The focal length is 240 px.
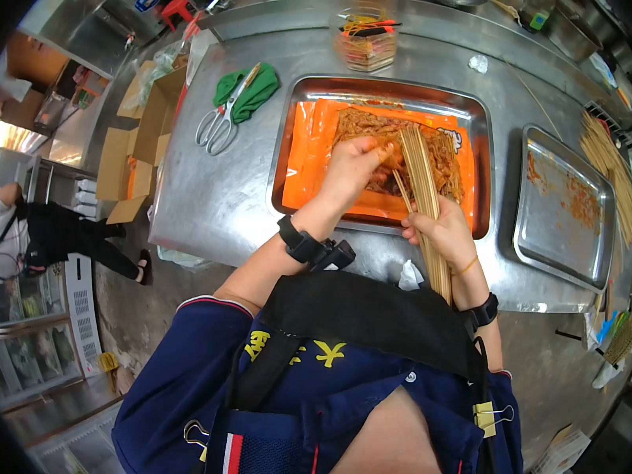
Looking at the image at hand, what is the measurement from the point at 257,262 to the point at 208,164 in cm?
30.3

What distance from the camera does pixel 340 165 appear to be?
28.0 centimetres

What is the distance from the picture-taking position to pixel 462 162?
0.363m

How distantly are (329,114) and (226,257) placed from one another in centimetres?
34.1

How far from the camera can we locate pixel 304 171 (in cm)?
43.0

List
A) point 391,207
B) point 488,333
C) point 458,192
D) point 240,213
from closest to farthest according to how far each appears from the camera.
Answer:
point 488,333, point 458,192, point 391,207, point 240,213

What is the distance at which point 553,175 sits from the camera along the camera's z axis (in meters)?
0.332

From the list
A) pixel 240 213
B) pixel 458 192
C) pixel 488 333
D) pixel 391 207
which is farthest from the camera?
pixel 240 213

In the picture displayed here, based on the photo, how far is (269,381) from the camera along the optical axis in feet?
0.487

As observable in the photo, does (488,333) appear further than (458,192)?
No

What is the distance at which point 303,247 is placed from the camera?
0.971ft

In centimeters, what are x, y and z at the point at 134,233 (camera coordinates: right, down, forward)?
(-128.8, -1.9, 137.1)

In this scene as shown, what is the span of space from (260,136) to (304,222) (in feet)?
0.900

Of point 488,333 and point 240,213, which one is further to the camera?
point 240,213

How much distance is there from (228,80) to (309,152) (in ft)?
0.890

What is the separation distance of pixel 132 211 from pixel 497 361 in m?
1.421

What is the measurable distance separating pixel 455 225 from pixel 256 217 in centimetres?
33.9

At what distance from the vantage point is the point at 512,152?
35.9cm

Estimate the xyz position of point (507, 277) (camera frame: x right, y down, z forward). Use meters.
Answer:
(0.362, 0.079, 0.353)

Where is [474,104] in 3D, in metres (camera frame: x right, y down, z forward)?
(0.308, -0.261, 0.351)

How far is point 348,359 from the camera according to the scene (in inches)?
6.66

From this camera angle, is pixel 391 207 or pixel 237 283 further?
pixel 391 207

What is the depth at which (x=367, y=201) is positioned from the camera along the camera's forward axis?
0.396 m
